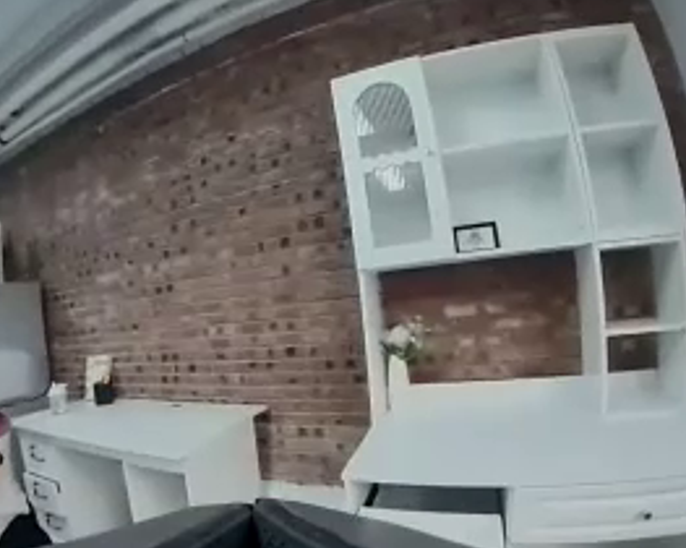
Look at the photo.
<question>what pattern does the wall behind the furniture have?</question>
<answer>brick, with scattered dark bricks</answer>
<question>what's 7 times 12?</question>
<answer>7 times 12 is 84.</answer>
<question>Who is nearer to the camera, the drawer at [452, 517] or the point at [181, 457]?</question>
<answer>drawer at [452, 517]</answer>
<question>Depth estimate for the point at [436, 296], please. (Unit: meters)</question>
<answer>1.5</answer>
<question>camera distance: the point at [614, 267] less than the point at [212, 207]?</question>
<answer>Yes</answer>
<question>What's the 3D distance the drawer at [452, 517] to the point at [254, 189]? (Unit: meters)</question>
<answer>1.4</answer>
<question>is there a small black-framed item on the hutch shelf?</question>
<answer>yes, there is</answer>
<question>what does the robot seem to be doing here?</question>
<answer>possibly opening or closing a desk drawer</answer>
